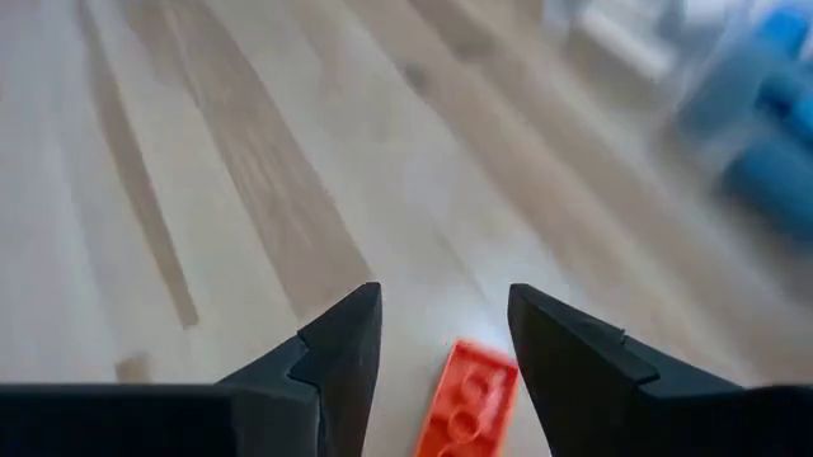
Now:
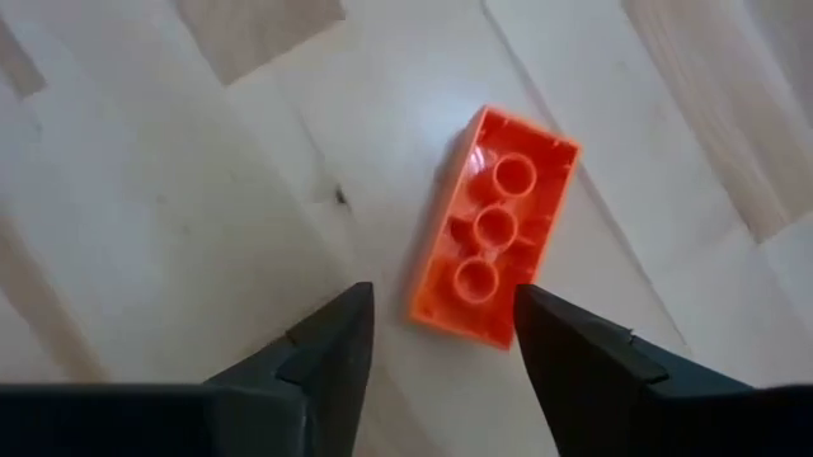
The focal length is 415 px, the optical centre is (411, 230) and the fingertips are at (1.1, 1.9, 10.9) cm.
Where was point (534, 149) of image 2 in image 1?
[489, 369]
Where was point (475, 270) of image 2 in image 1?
[450, 455]
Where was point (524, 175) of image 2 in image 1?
[483, 388]
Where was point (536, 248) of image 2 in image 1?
[493, 441]
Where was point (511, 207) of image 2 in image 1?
[475, 411]
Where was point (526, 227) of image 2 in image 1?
[486, 425]
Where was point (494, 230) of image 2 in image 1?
[465, 425]
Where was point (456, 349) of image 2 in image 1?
out of view
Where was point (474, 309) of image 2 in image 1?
out of view
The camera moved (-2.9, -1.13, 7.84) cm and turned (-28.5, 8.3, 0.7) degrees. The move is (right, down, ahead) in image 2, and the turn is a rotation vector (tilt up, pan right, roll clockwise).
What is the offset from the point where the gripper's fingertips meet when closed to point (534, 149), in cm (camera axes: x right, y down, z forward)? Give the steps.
Match in image 1: (489, 369)
Lens distortion: small
With the camera's turn undone = (489, 369) rotated by (28.5, -8.3, -0.7) degrees = (425, 156)
Shift in x = 425 - 534 = -109 px
Pixels from centre = 425 - 411 = 14 px
Depth = (focal length · move right - pixels from centre · move ahead) / shift = (415 · (-2.9) - 14 · 7.84) / (-109) = (-1203.5 - 109.76) / (-109) = -1313.26 / (-109) = 12.0 cm
Right of the camera = (x - centre x) · depth / focal length = (534 - 411) · 12.0 / 415 = 3.6 cm
Down from the camera = (y - centre y) · depth / focal length = (149 - 230) · 12.0 / 415 = -2.3 cm
From the fingertips = (right, down, depth) - fingertips = (3.6, -2.3, 12.0) - (1.1, 1.9, 10.9) = (2.5, -4.2, 1.1) cm
Would closing now pinch that exact spot? no
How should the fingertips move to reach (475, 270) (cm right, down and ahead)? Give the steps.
Match in image 1: (450, 455)
Lens distortion: small
With the camera's turn undone = (450, 455) rotated by (28.5, -8.3, -0.7) degrees = (389, 229)
Shift in x = 389 - 475 = -86 px
Pixels from centre = 389 - 411 = -22 px
Depth = (focal length · move right - pixels from centre · move ahead) / shift = (415 · (-2.9) - (-22) · 7.84) / (-86) = (-1203.5 - (-172.48)) / (-86) = -1031.02 / (-86) = 12.0 cm
Right of the camera = (x - centre x) · depth / focal length = (475 - 411) · 12.0 / 415 = 1.9 cm
Down from the camera = (y - centre y) · depth / focal length = (270 - 230) · 12.0 / 415 = 1.2 cm
From the fingertips = (right, down, depth) - fingertips = (1.9, 1.2, 12.0) - (1.1, 1.9, 10.9) = (0.8, -0.7, 1.1) cm
Would closing now pinch that exact spot? maybe
